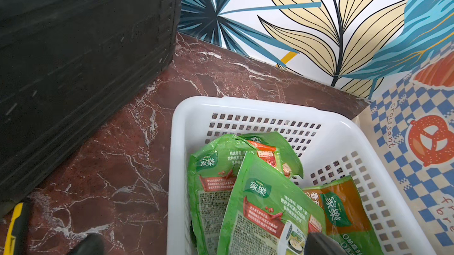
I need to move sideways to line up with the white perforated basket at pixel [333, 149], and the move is 7 inches right.
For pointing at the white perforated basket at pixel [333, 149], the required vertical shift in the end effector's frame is down.
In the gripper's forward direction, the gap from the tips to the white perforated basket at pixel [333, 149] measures 8 inches.
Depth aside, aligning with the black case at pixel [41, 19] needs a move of 5 inches left and 3 inches up.
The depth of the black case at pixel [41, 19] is 6 inches.
